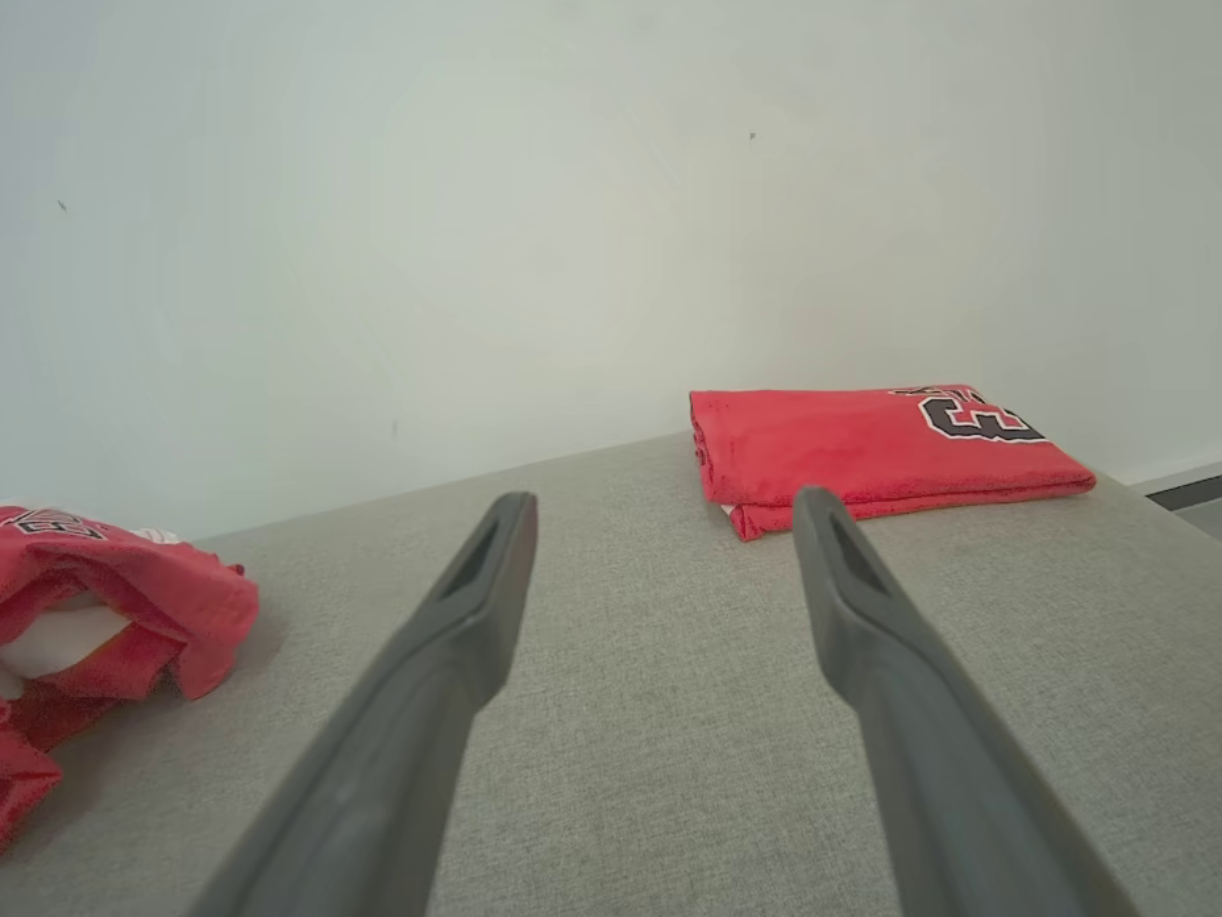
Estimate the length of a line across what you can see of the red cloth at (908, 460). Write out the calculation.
True size: about 21.3 cm
Endpoints: (701, 466), (1067, 456)
Size in pixels = sqrt((1067 - 701)^2 + (466 - 456)^2) = 366 px
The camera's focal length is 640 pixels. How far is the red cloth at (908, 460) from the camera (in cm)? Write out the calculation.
Depth = focal length * true size / size in pixels = 640 * 21.3 / 366 = 37.2 cm
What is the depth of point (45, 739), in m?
0.264
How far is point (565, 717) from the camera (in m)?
0.258
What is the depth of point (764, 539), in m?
0.347
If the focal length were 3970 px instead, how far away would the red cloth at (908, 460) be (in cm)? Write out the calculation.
Depth = focal length * true size / size in pixels = 3970 * 21.3 / 366 = 231.0 cm
